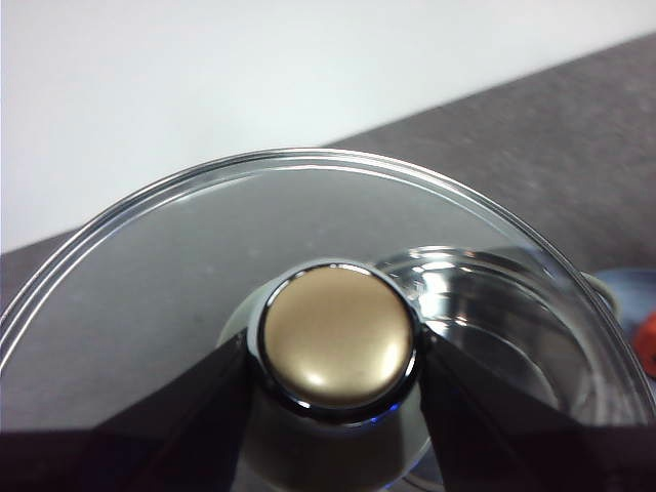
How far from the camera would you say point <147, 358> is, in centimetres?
47
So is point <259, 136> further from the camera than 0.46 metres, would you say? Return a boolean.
true
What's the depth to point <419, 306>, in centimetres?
20
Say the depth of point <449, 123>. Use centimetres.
85
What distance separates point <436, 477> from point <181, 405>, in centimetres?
13
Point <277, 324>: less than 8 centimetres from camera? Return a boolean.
false
